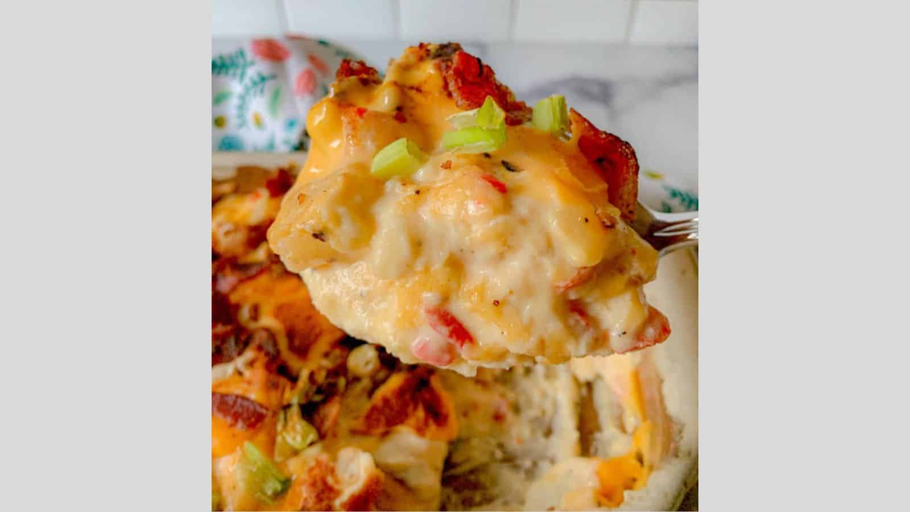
longest dimension the bacon piece @ <609, 162>
(in millimeters)
Answer: 29 mm
Depth to the chopped green onion @ <480, 116>, please. (in millimeters)
Answer: 194 mm
what is distance between the chopped green onion @ <480, 116> and the bacon piece @ <609, 162>
(in millimeters)
Answer: 35 mm
depth from camera for the bacon piece @ <609, 162>
(in millimeters)
Answer: 210 mm
